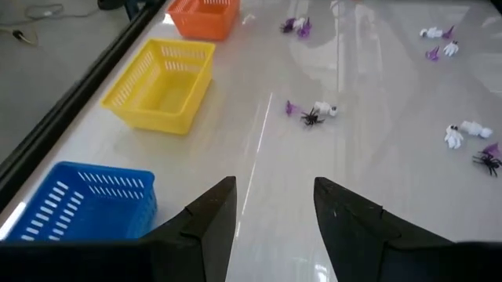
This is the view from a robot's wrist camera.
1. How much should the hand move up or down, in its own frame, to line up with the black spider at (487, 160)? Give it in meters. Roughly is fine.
down: 0.07
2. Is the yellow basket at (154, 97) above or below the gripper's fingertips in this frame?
above
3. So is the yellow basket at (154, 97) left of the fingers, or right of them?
left
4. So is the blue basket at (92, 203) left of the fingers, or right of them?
left
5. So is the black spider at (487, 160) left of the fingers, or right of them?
right
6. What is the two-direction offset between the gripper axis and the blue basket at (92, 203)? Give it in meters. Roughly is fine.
left: 0.20, then down: 0.11
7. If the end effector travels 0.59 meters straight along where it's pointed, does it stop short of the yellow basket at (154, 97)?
no
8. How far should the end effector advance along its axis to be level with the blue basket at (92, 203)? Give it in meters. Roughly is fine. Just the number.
0.16
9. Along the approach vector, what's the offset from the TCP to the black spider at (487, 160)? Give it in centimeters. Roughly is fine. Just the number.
20
